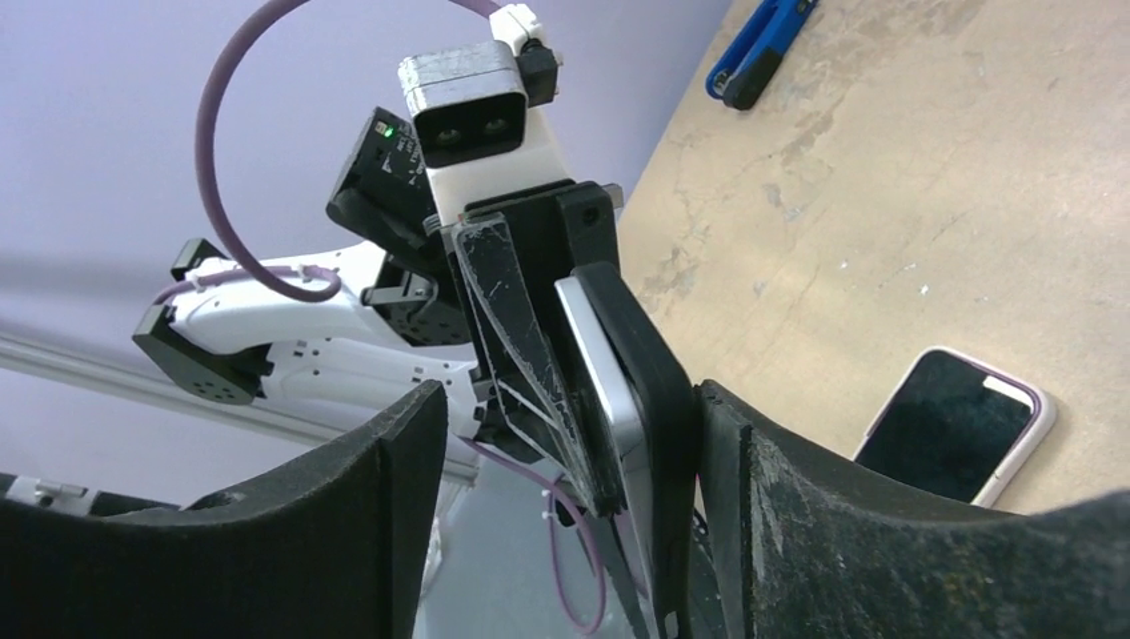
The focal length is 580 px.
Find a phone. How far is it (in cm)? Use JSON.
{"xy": [958, 429], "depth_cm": 30.5}
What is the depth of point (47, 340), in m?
0.71
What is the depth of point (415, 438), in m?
0.12
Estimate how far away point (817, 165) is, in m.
0.49
